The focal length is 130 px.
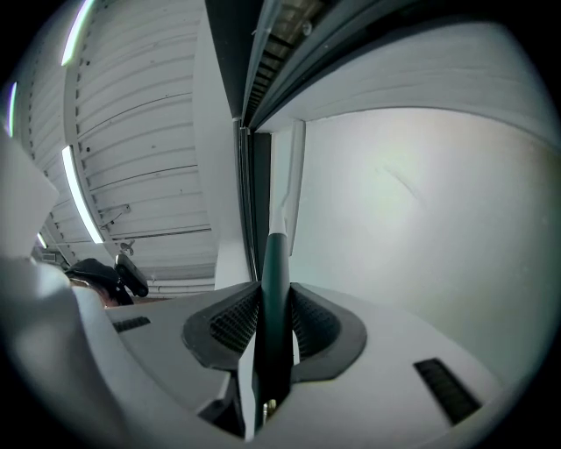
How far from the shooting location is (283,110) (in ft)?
0.413

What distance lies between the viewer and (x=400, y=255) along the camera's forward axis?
79 mm

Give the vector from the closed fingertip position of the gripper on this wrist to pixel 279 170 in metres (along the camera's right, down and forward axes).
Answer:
(0.011, -0.186, 0.232)

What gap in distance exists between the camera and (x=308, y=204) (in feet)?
0.699

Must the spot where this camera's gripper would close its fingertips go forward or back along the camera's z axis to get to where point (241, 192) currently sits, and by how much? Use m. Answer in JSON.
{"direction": "forward", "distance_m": 0.284}

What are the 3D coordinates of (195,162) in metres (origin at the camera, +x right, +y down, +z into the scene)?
(-0.833, -0.592, 1.163)

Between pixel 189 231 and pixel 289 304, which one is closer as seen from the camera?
pixel 289 304

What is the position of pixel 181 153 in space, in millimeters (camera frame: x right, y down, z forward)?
(-960, -671, 1077)

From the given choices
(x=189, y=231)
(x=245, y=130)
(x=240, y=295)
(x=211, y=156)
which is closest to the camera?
(x=240, y=295)

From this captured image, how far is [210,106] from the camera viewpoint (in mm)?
766

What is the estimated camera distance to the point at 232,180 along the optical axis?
1112mm

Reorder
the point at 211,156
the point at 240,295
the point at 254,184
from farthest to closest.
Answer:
the point at 211,156 → the point at 254,184 → the point at 240,295

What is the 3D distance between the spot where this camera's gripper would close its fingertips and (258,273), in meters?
0.524

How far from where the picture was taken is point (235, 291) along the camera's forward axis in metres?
0.081

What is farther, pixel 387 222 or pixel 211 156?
pixel 211 156

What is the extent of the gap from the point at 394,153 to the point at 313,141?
121mm

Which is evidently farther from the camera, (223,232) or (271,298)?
(223,232)

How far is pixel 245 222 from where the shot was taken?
442 millimetres

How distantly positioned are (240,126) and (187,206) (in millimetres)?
1439

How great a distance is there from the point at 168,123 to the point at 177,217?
105.4cm

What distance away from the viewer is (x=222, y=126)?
0.862m

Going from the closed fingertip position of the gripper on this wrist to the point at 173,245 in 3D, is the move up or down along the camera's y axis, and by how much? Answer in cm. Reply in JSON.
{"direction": "down", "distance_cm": 28.5}

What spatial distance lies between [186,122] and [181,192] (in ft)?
2.404

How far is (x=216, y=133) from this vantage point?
2.915 ft

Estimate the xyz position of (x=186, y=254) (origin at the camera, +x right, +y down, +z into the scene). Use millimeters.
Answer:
(-1338, 496, 1687)

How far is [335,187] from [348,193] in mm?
23

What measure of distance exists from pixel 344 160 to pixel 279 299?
0.477 feet
